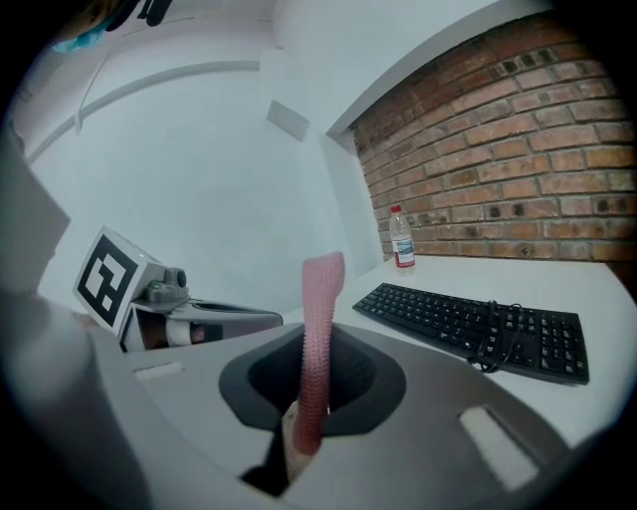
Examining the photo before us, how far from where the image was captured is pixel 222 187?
1.768ft

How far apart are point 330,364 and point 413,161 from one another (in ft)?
2.22

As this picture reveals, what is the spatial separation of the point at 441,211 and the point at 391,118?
43.4 cm

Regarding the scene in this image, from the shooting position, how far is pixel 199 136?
0.48 metres

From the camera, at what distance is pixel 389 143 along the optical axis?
1.748 feet

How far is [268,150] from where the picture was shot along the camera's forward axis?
24.50 inches

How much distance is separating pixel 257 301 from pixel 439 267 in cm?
70.7

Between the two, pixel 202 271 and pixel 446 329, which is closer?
pixel 446 329

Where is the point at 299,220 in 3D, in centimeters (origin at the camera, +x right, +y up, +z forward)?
(-8.9, 13.2, 66.8)

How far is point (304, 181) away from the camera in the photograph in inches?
26.78

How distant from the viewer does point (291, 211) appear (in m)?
0.65

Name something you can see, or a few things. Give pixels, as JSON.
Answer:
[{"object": "thin pink textured cloth", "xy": [321, 309]}]

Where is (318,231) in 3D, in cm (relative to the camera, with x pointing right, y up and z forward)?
(0.1, 8.6, 70.4)

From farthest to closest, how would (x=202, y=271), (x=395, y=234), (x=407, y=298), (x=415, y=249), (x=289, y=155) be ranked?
(x=289, y=155) > (x=415, y=249) > (x=202, y=271) > (x=395, y=234) > (x=407, y=298)

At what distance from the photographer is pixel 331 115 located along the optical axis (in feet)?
1.81

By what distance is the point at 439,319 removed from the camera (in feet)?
0.67

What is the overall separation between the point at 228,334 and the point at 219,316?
0.02m

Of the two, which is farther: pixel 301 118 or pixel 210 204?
pixel 301 118
